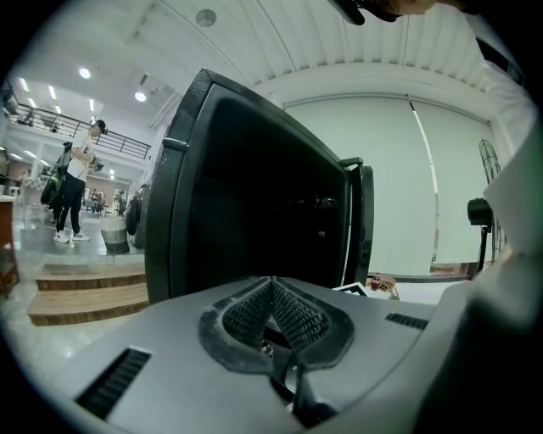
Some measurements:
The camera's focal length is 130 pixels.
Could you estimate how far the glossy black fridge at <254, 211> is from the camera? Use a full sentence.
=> In camera coordinates, the glossy black fridge at <254, 211> has a depth of 52.6 cm.
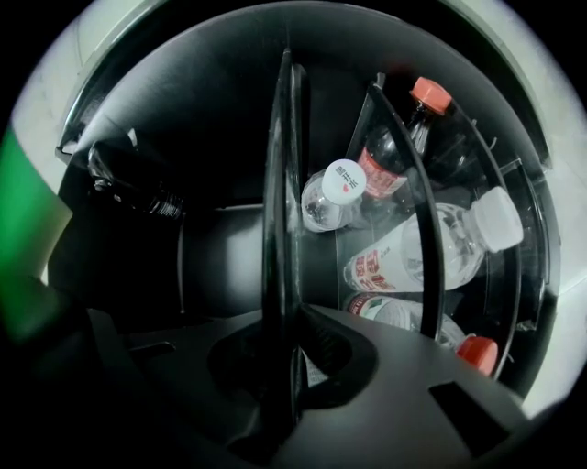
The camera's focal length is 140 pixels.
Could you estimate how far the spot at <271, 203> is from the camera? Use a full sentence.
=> In camera coordinates, the spot at <271, 203> has a depth of 6.5 cm.
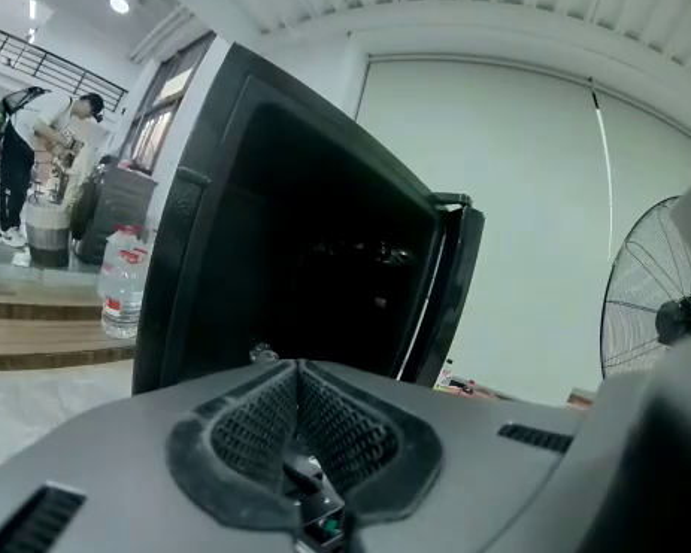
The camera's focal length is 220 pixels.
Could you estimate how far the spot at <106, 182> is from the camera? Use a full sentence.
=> In camera coordinates, the spot at <106, 182> has a depth of 118.9 cm.
